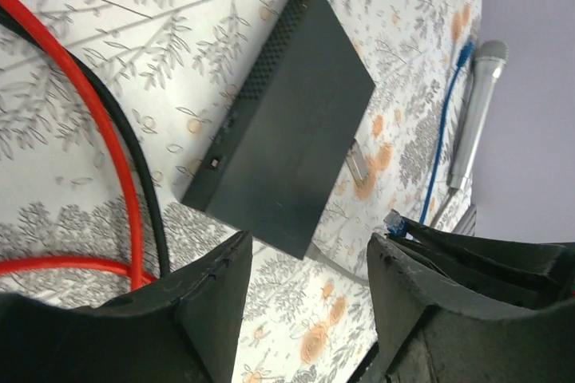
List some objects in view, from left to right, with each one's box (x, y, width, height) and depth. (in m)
- blue ethernet cable: [419, 41, 55, 183], 0.505 m
- silver microphone: [449, 41, 59, 148], 0.517 m

